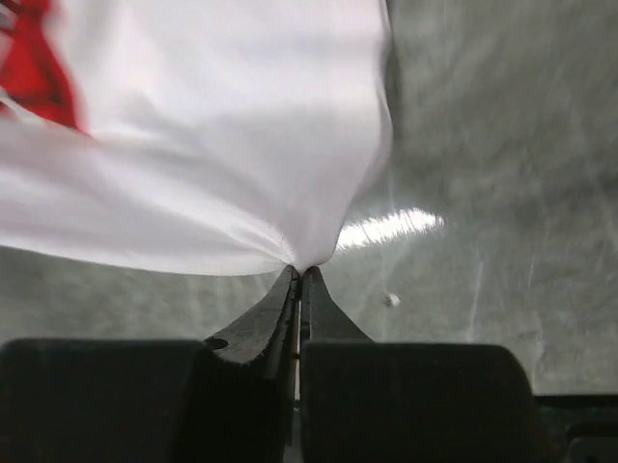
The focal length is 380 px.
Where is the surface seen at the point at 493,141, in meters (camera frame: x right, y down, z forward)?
(0.085, -0.043, 0.182)

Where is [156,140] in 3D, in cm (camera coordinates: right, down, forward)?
(-10.8, -6.0, 25.4)

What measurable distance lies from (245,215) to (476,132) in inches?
5.50

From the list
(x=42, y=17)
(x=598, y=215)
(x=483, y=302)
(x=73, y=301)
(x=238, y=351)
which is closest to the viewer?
(x=238, y=351)

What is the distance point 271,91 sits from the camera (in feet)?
0.719

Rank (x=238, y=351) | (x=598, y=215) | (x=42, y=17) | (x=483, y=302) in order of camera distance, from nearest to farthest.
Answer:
(x=238, y=351) < (x=598, y=215) < (x=483, y=302) < (x=42, y=17)

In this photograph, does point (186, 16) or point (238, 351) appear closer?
point (238, 351)

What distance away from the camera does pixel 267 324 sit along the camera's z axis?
0.088m

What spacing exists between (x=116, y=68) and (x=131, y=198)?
8.8 centimetres

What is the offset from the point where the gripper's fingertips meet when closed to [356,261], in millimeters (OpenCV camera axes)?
(30, 1, 86)

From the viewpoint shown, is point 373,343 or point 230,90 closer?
point 373,343

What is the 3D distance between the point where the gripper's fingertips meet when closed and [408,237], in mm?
89

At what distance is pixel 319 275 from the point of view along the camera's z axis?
0.134m

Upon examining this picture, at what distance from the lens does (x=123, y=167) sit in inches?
10.56

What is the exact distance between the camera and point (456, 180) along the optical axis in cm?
19.5

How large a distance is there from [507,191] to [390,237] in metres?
0.066

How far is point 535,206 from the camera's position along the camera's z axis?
184mm

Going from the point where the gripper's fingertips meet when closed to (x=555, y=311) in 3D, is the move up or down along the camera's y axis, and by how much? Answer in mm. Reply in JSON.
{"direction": "down", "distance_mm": 24}

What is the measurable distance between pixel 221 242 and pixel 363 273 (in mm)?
95

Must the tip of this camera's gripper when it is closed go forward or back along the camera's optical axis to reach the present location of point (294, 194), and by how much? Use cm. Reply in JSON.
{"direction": "forward", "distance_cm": 7.9}

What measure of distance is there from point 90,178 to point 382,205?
0.714 ft

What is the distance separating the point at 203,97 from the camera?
23.5 centimetres

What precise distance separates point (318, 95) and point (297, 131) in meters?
0.023

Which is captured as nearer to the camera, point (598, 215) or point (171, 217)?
point (598, 215)

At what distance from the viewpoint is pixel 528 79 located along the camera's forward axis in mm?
168

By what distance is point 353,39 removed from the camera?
0.625 ft

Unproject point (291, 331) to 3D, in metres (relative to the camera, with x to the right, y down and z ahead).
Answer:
(-0.006, 0.024, 0.089)
